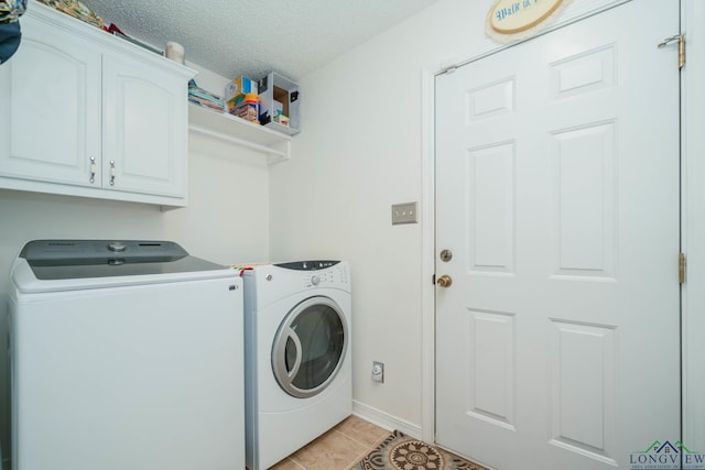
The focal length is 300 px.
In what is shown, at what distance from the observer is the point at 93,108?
1.34 m

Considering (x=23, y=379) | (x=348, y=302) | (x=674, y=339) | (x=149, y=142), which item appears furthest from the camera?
(x=348, y=302)

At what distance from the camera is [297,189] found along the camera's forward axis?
231 cm

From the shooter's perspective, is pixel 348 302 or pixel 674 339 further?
pixel 348 302

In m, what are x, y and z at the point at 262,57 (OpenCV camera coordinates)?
(-0.61, -1.21, 2.04)

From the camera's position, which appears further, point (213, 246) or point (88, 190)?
point (213, 246)

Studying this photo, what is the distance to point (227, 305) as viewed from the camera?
50.6 inches

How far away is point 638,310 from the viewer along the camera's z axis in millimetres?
1115

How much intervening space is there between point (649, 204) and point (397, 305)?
3.90ft

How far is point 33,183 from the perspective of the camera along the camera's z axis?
1212 millimetres

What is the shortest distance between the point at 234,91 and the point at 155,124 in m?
0.80

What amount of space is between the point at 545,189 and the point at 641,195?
1.00 feet

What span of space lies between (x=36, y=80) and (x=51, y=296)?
0.94 metres

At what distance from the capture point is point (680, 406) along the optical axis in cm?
105

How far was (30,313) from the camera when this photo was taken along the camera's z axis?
33.3 inches

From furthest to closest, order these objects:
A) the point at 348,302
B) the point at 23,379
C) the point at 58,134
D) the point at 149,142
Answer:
the point at 348,302, the point at 149,142, the point at 58,134, the point at 23,379

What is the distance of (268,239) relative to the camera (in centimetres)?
253

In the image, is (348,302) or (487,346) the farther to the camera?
(348,302)

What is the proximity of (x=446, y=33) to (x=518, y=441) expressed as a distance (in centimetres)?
205

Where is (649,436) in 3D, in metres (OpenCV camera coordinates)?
(1.10, 0.75, 1.10)

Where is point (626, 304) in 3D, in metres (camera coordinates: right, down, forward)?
(1.05, 0.27, 1.14)

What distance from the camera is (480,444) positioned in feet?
4.79

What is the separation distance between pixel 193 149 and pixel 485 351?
219cm
